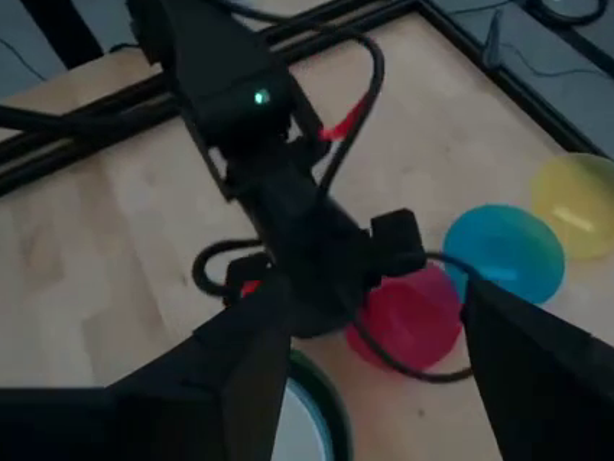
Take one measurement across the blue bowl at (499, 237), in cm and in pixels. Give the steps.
Physical size ≈ 11.5 cm
Opposite edges: (461, 216), (562, 280)
Apparent size = sqrt((562 - 461)^2 + (280 - 216)^2) = 120 px
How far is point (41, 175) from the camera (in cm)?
62.1
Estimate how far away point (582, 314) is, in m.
0.477
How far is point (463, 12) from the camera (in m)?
1.822
